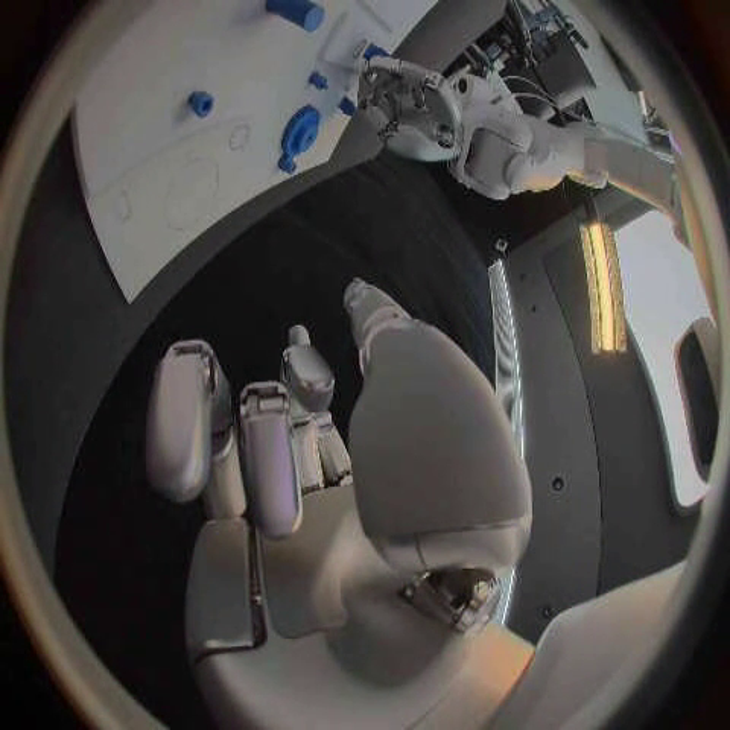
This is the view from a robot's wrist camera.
> So how far away from us is pixel (253, 160) in this picture, in centimetres? Number only.
17.4
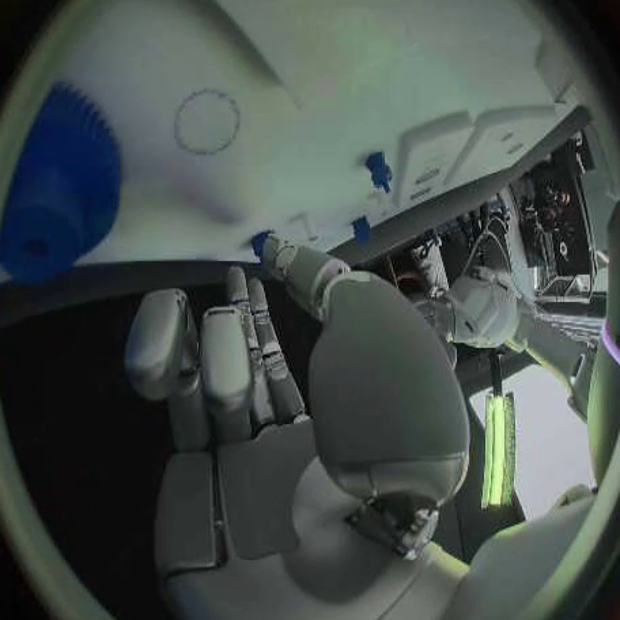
> So how far away from us is pixel (316, 199) in this picture, in centimetres? Number only.
13.4
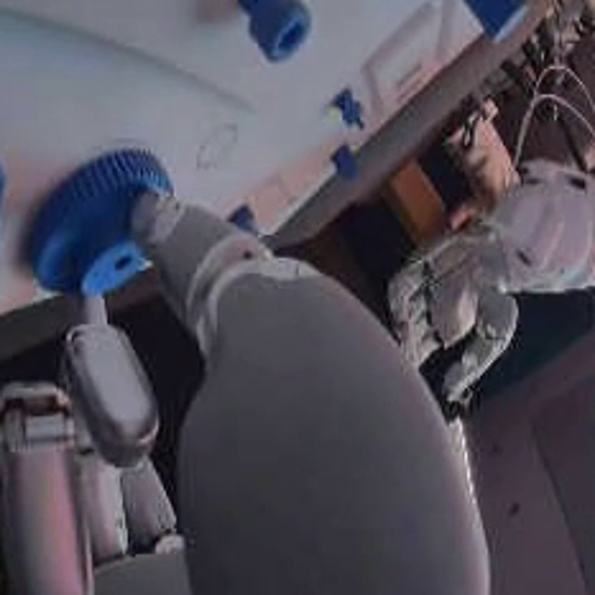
> So how far away from us is pixel (169, 19) in this picture, in centimetres? Number only.
6.5
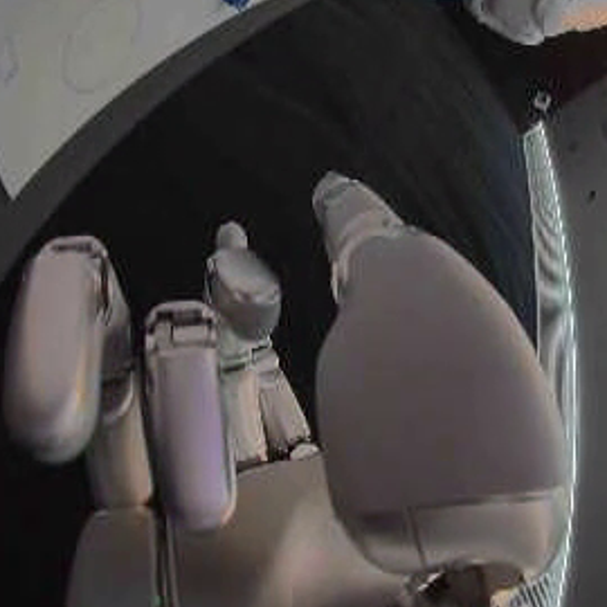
> So how far away from us is pixel (160, 30) in this picture, in centimetres? Number only.
19.2
